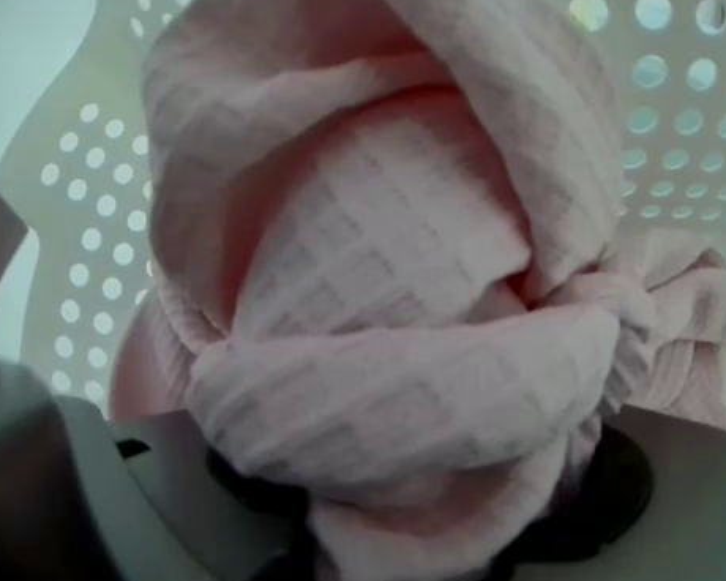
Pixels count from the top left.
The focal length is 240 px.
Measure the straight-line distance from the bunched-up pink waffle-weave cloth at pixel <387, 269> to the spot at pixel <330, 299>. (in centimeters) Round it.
Around 2 centimeters.
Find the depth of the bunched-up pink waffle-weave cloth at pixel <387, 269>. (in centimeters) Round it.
Around 8 centimeters.
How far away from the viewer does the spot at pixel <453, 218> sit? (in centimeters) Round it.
Around 8 centimeters.
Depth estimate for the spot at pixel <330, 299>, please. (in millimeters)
Around 85 millimeters.
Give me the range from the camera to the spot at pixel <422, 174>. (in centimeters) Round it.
Around 8 centimeters.
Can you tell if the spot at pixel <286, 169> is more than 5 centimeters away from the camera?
Yes.
